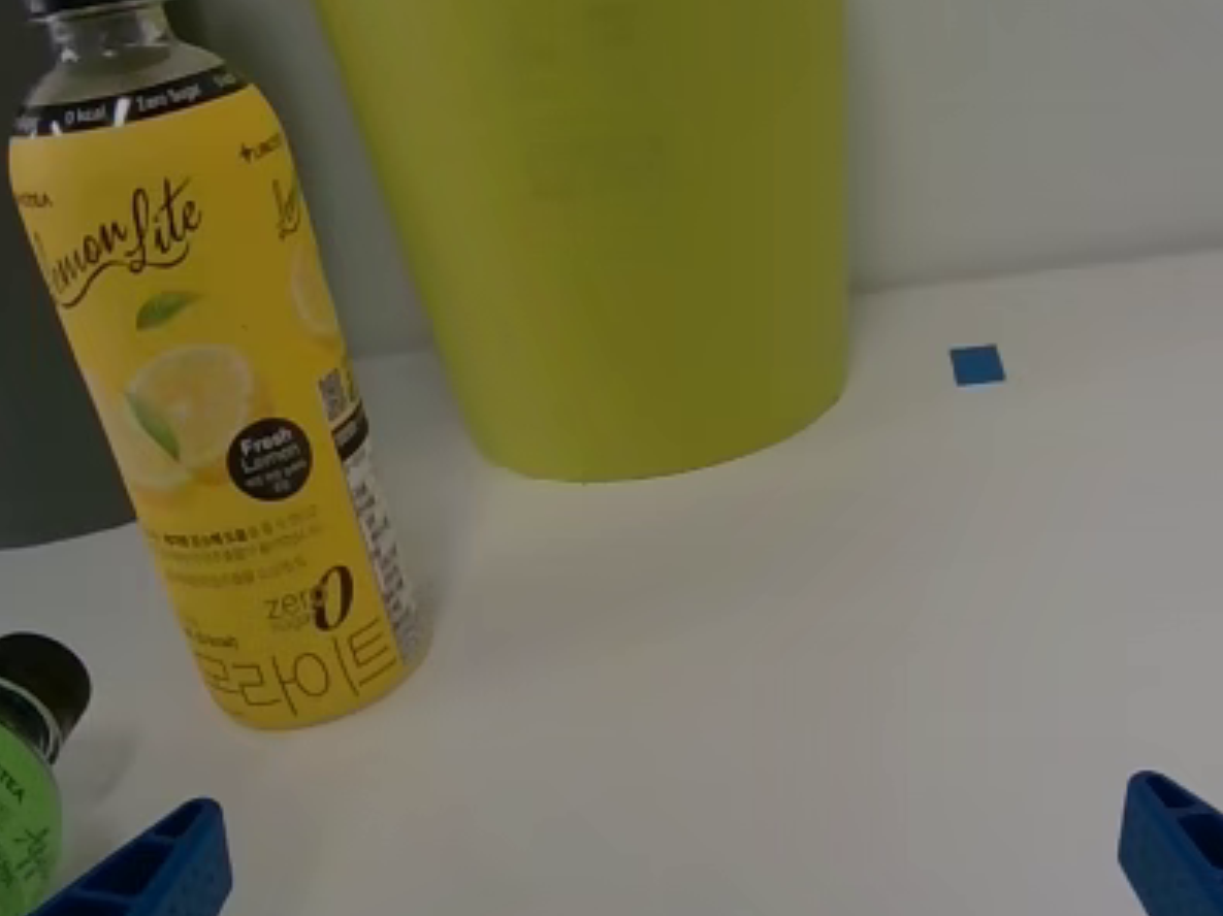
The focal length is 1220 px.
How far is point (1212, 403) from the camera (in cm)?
42.3
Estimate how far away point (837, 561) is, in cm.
36.8
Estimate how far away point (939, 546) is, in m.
0.367
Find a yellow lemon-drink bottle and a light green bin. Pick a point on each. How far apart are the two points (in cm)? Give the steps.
Yellow lemon-drink bottle: at (218, 357), depth ≈ 28.6 cm
Light green bin: at (605, 100), depth ≈ 37.0 cm
Difference in the image plane ≈ 12.2 cm
Depth difference = 37.0 - 28.6 = 8.4 cm
Distance = sqrt(difference in the image plane^2 + depth difference^2) = sqrt(12.2^2 + 8.4^2) = 14.8 cm
